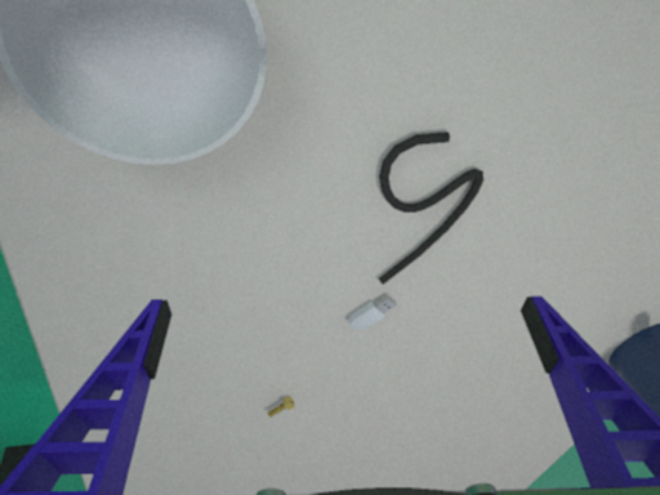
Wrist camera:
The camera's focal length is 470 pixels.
Question: How far is the USB stick at pixel column 371, row 312 from where the picture was taken (inches)? Answer in JSON.
Answer: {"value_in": 13.8}

Question: Work out how far the bolt at pixel column 280, row 407 is from the camera's viewpoint. [inches] Answer in JSON.
Answer: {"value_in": 16.4}

Question: Identify the one closer to the camera: the spot at column 615, row 65 or the bowl at pixel column 137, row 71. Answer in JSON.
Answer: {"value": "bowl at pixel column 137, row 71"}

Question: So how far is the bolt at pixel column 280, row 407 from the bowl at pixel column 137, row 71 (inches)? Answer in JSON.
Answer: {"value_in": 12.1}

Question: farther from camera: the spot at column 152, row 489 or the spot at column 304, row 485? Answer in JSON.
Answer: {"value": "spot at column 304, row 485"}

Question: Give me the range from the camera to the spot at column 346, row 325. [inches] Answer in JSON.
Answer: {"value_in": 14.5}

Question: Can you see whether the spot at column 155, row 270 or the spot at column 540, row 398 is farther from the camera? Answer in JSON.
Answer: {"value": "spot at column 540, row 398"}

